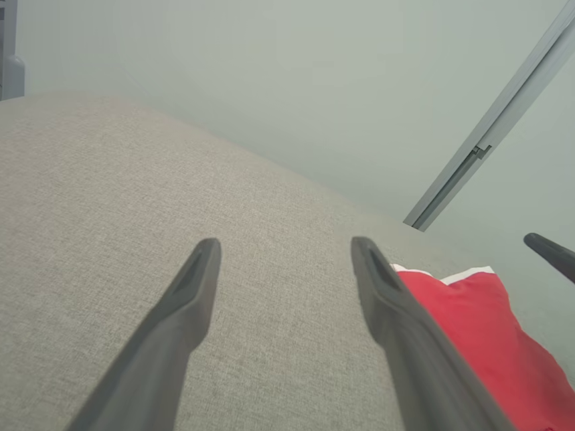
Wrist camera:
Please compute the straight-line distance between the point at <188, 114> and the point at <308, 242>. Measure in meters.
0.499 meters
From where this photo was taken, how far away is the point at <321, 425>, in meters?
0.192 meters
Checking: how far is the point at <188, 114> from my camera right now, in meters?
0.693 meters
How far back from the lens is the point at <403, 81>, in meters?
0.631 meters
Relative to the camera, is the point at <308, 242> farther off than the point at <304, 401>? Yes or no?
yes
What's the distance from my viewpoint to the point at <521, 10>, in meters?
0.555 meters
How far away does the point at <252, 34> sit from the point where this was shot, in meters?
0.603 meters
